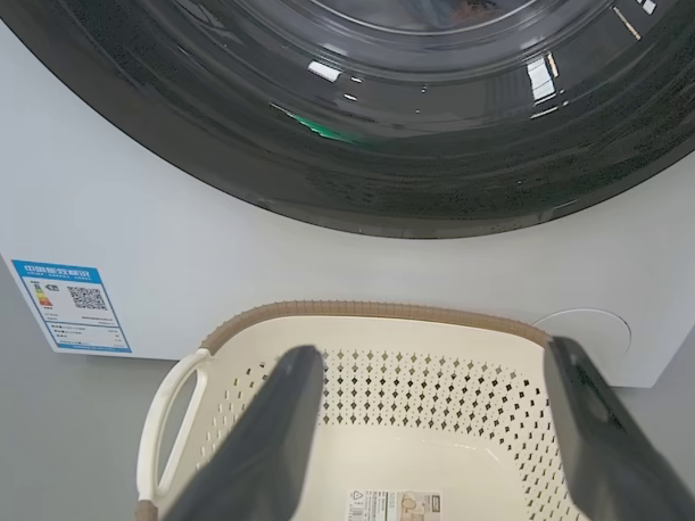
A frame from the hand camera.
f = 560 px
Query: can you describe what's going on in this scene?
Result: a gripper with two dark fingers is held over a cream plastic basket with a tan rim and lots of small holes. behind it is a white front-loading machine with a big dark round door, and there's a blue and white sticker on its lower left. the floor around it is grey.
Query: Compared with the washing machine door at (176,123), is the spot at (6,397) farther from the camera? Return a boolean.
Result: true
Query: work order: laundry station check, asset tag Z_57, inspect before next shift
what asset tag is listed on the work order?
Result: the asset tag listed is Z_57.
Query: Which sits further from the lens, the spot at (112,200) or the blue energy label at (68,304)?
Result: blue energy label at (68,304)
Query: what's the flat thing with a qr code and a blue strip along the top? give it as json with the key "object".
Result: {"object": "energy label sticker"}
